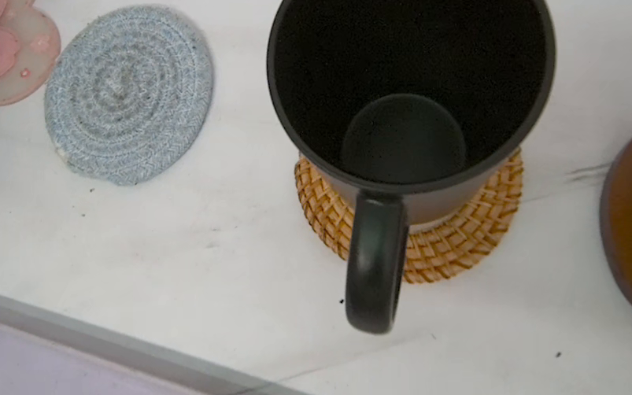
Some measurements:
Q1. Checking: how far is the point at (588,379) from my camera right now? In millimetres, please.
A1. 234

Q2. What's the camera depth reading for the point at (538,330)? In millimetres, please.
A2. 241

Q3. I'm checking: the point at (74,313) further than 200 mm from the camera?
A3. Yes

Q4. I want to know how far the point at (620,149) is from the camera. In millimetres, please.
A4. 250

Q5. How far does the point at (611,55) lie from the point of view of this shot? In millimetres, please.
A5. 267

